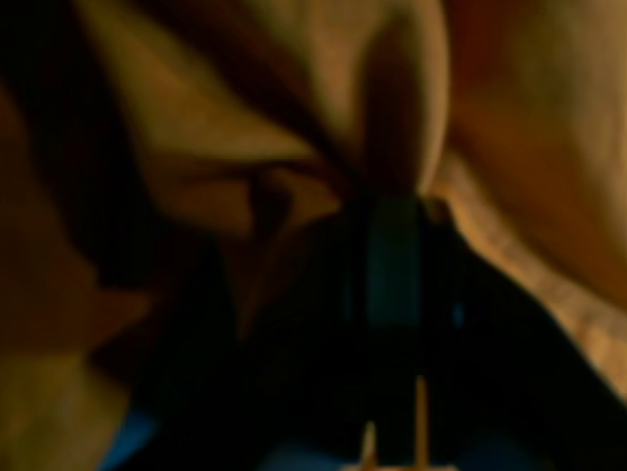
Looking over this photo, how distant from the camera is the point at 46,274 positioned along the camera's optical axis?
0.133 m

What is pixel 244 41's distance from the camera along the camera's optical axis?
11.4 centimetres

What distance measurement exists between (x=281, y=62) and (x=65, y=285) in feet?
0.207

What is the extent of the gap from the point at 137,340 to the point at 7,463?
0.036 metres

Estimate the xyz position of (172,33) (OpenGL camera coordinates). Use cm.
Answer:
(-2.4, 3.6, -11.8)

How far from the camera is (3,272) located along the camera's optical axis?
13.3 centimetres

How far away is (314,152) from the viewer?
0.398 ft

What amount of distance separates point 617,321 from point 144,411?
0.416 feet

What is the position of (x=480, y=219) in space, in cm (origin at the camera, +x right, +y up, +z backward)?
(4.2, 0.4, -15.1)

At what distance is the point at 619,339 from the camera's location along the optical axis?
0.166m

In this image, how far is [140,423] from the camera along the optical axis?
0.135m

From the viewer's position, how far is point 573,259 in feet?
0.511

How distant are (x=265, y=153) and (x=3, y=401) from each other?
7.3 centimetres

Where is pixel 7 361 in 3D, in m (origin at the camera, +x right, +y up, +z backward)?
(-0.060, -0.026, -0.133)

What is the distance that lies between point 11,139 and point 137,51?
3.1 centimetres

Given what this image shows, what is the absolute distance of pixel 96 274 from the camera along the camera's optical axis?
13.2 cm

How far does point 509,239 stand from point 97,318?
0.098 metres

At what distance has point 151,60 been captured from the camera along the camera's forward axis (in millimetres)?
117
